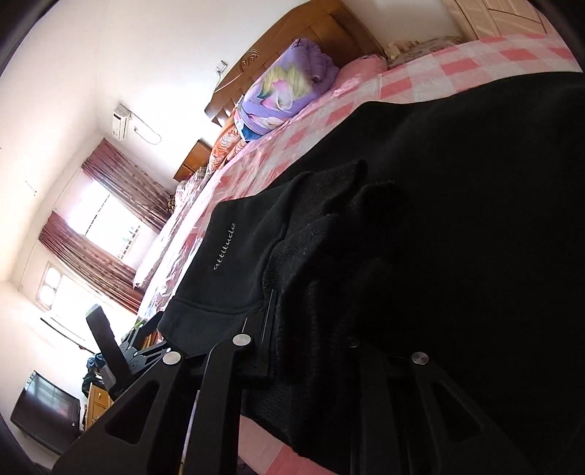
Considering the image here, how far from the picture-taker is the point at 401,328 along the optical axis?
11.6cm

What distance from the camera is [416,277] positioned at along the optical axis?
4.89 inches

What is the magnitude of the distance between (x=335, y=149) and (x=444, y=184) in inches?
5.32

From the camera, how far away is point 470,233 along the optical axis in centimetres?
10.9

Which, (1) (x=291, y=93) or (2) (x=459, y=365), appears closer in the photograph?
(2) (x=459, y=365)

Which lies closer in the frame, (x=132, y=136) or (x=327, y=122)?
(x=327, y=122)

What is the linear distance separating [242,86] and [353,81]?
127.8 cm

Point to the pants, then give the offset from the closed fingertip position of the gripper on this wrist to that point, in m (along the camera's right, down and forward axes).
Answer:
(456,219), offset (0.107, -0.053, -0.010)

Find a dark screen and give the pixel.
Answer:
[44,413]

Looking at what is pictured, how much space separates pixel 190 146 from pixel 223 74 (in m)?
1.46

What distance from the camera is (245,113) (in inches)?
48.56

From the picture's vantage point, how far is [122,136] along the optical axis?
2.95 metres

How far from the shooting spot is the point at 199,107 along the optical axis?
215.0cm

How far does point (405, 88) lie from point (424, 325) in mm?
327

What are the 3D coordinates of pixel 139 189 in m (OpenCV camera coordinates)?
(-2.986, -1.065, 3.601)

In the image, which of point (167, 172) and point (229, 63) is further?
point (167, 172)

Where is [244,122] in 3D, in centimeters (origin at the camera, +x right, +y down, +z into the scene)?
(-30.8, -78.2, 128.4)

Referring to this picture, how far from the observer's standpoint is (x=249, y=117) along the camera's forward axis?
1.23m

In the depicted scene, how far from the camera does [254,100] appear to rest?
3.726 ft
